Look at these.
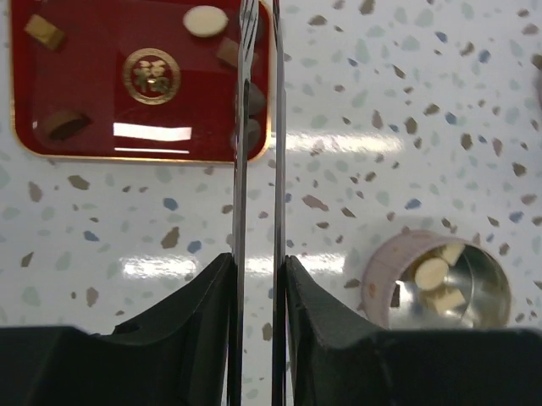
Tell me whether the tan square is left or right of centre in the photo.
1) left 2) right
1)
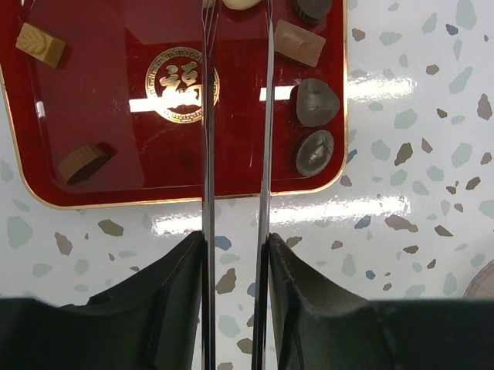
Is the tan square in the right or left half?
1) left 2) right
1)
